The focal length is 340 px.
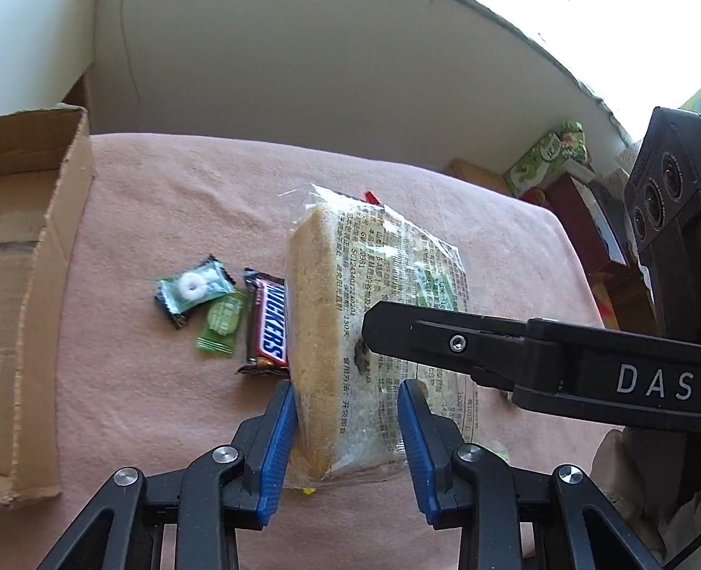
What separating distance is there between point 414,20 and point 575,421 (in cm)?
71.7

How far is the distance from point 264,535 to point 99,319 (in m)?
0.167

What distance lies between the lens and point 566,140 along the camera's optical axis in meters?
0.770

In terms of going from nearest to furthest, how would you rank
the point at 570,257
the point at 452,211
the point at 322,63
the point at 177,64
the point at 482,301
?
1. the point at 482,301
2. the point at 452,211
3. the point at 570,257
4. the point at 177,64
5. the point at 322,63

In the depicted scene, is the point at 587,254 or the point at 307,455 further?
the point at 587,254

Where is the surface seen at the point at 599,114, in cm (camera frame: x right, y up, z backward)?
(75.7, 53.2, -73.5)

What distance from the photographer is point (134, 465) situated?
0.143 m

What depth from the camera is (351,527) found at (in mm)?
175

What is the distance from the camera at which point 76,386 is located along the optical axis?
14.8 cm

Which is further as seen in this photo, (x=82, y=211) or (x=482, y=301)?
(x=482, y=301)

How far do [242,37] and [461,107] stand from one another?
1.753 ft

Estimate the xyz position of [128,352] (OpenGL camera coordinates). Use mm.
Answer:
(-136, -40, -173)

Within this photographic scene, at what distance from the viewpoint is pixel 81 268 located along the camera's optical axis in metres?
0.180

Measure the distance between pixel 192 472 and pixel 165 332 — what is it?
147 mm

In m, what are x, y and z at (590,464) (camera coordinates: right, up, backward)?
(0.278, -0.202, -0.279)

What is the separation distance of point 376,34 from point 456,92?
255 mm

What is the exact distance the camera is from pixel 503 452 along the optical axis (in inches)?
9.32

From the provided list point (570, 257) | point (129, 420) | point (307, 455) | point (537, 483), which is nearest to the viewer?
point (537, 483)

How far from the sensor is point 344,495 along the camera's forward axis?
18.4cm

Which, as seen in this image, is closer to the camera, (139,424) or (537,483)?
(537,483)

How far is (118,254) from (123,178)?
2.89 inches

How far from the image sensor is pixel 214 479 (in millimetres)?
64

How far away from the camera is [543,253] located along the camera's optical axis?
1.336 feet
